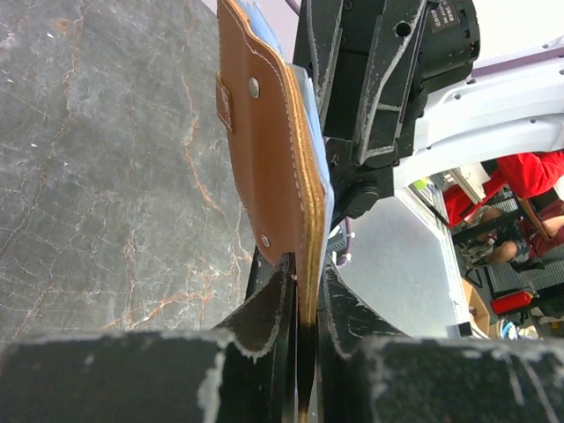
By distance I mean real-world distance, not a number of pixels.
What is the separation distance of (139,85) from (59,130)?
11.4cm

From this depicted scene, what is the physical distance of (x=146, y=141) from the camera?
1.251 feet

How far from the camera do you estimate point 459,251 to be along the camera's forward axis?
3.670 m

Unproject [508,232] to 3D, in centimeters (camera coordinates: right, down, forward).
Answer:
(208.7, 19.2, 335.0)

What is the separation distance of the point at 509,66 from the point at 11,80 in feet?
1.375

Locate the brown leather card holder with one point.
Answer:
(270, 149)

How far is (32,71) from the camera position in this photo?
1.072ft

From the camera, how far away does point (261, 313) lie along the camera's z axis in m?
0.087

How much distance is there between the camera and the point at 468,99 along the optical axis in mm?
331

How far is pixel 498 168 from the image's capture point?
135.1 centimetres

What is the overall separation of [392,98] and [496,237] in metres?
3.808

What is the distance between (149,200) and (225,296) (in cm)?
11.2

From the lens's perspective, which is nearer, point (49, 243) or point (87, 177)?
point (49, 243)

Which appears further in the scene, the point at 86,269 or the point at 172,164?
the point at 172,164

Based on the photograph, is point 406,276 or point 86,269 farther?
point 406,276

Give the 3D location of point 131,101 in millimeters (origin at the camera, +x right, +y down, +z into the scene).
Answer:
(-149, -109, 389)

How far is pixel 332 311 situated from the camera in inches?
3.41

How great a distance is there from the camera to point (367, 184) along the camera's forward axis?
40.8cm
